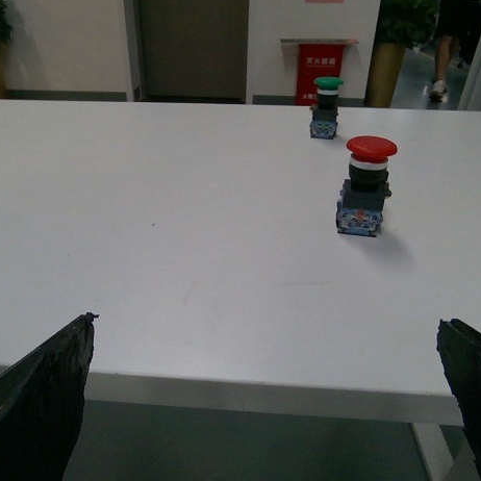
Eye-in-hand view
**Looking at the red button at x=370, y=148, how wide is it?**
35 millimetres, roughly.

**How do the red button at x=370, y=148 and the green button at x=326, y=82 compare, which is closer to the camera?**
The red button, it seems.

